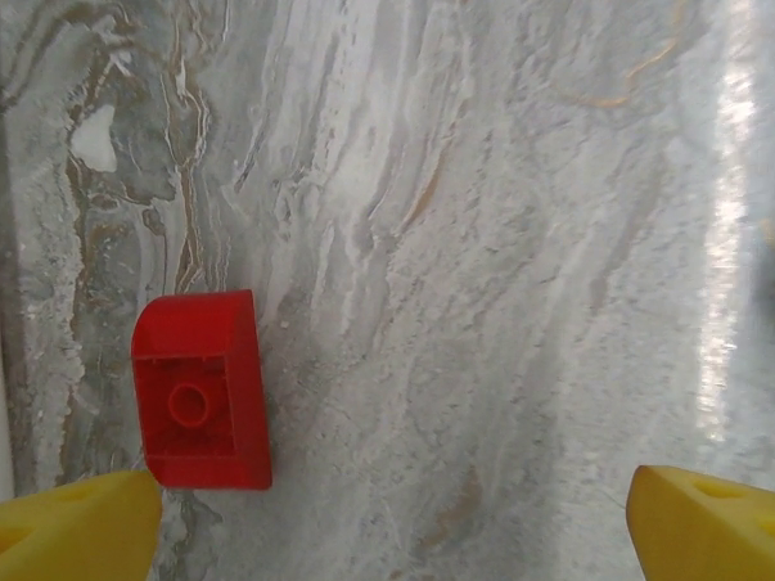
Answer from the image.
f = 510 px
Is the separation between the red oblong plastic brick at (195, 363) and the tool tip below 5 cm?
No.

